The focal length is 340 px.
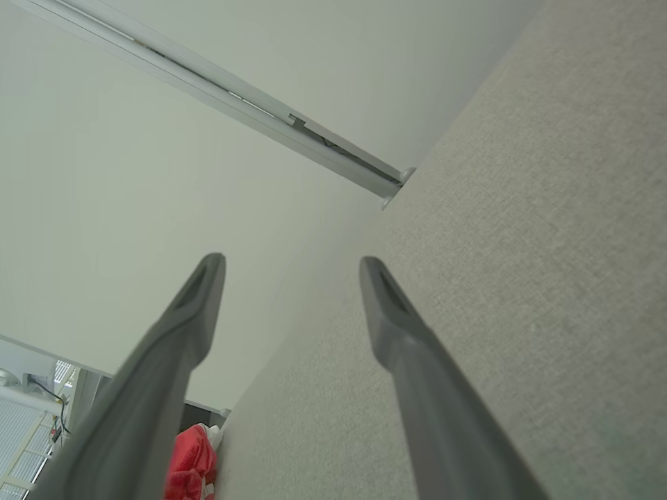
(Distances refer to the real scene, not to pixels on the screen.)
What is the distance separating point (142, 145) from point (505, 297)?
0.681 m

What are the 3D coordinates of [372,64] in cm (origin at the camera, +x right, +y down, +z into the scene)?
(6.7, -32.0, 58.8)

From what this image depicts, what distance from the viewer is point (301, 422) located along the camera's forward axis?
35.3cm

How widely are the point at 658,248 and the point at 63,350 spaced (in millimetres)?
1324

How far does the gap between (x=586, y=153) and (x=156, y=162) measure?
0.687 m

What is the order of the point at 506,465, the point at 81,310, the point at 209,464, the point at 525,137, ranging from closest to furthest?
the point at 506,465, the point at 525,137, the point at 209,464, the point at 81,310

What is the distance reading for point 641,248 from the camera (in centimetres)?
16.1

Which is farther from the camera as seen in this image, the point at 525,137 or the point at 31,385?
the point at 31,385

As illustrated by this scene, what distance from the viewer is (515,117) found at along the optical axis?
277mm

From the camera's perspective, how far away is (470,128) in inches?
13.25

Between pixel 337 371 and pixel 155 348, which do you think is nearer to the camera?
pixel 155 348

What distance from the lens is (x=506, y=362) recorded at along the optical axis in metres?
0.191

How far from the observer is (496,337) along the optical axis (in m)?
0.203

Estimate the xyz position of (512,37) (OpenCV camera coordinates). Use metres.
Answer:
(0.292, -0.349, 0.571)

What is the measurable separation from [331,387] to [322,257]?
0.491m

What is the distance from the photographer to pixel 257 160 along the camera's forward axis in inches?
26.10

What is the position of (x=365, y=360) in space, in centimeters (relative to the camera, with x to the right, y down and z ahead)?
(2.7, 9.6, 30.1)

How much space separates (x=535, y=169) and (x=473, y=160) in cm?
7.3

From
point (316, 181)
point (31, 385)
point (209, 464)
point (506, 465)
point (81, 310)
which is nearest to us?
point (506, 465)

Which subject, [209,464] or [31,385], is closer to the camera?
[209,464]

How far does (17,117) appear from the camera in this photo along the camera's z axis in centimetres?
58.3

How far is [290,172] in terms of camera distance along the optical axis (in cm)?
68.1

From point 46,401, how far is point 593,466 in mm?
1919
